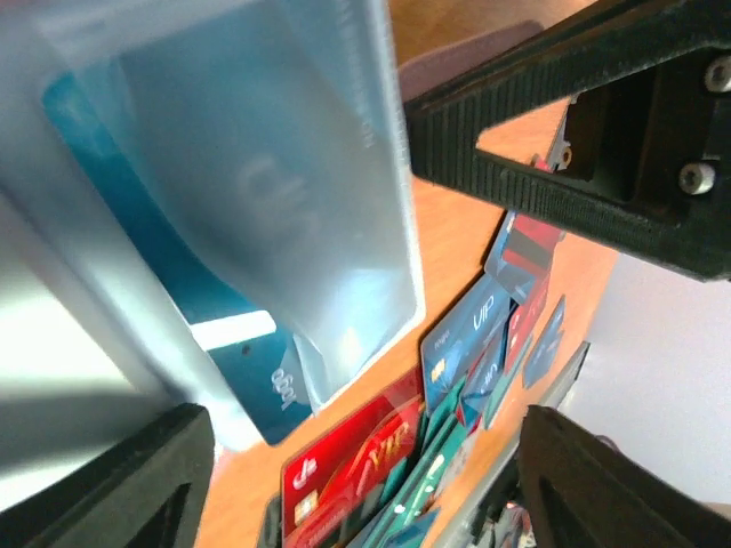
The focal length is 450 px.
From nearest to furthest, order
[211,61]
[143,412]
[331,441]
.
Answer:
[211,61], [143,412], [331,441]

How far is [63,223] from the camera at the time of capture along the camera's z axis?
0.061 metres

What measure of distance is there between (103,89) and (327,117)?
4.1cm

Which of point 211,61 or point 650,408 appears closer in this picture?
point 211,61

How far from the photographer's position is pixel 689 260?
0.103 meters

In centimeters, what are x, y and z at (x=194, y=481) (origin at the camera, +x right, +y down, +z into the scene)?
(-3.3, 4.1, 8.6)

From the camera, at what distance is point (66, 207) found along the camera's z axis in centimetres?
6.0

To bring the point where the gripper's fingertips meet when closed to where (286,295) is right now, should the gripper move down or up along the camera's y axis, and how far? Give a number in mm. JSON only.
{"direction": "up", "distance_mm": 29}

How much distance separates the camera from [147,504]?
0.069 m

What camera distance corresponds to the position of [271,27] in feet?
0.235

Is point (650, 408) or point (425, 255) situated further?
point (650, 408)

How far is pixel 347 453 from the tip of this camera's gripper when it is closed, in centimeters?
8.5

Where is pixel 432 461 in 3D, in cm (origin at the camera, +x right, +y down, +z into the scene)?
(3.9, 10.5, 24.5)

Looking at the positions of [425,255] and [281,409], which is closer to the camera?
[281,409]

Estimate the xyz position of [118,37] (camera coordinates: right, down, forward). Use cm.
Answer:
(-3.1, -2.9, 5.6)

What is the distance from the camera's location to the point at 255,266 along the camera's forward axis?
0.085m

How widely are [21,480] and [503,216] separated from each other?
19.9 centimetres

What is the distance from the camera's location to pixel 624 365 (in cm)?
72.9

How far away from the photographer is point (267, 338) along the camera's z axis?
94 mm

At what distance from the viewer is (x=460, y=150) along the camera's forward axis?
103 millimetres

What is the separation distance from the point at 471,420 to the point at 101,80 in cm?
26.7

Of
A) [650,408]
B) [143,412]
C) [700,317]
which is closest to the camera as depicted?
[143,412]

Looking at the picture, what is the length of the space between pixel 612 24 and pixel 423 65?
0.149 ft

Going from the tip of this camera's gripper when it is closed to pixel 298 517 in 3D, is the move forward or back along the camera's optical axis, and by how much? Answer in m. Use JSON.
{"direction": "forward", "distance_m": 0.063}

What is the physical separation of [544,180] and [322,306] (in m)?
0.060

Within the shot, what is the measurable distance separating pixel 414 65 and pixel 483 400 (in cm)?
22.2

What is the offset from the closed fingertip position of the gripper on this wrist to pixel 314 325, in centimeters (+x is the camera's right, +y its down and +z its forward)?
(-1.2, -2.1, 1.0)
